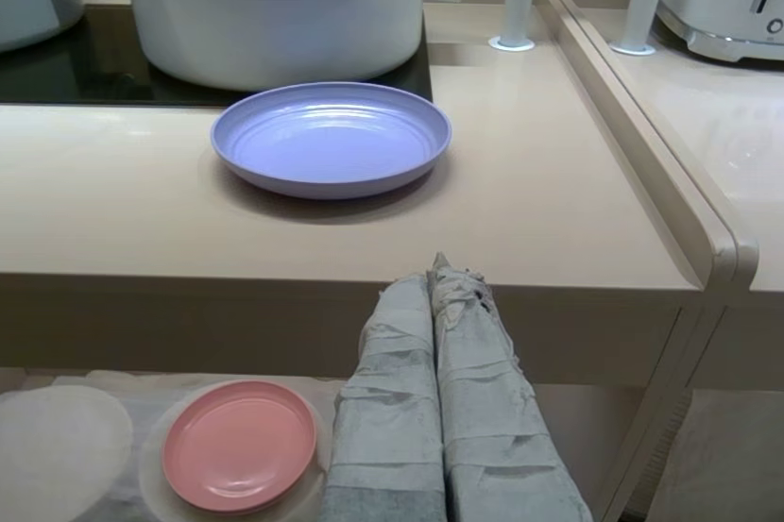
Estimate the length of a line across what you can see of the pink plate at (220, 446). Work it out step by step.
True size ~ 19.3 cm
Endpoints: (163, 446), (315, 446)
Size in pixels = 315 - 163 = 152 px
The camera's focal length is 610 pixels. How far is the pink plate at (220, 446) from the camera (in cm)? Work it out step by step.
Distance = focal length * true size / size in pixels = 610 * 19.3 / 152 = 77.5 cm
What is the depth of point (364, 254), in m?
0.404
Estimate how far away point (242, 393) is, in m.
0.819
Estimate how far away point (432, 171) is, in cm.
49.1
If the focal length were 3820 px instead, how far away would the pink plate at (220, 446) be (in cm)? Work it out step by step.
Distance = focal length * true size / size in pixels = 3820 * 19.3 / 152 = 485.0 cm
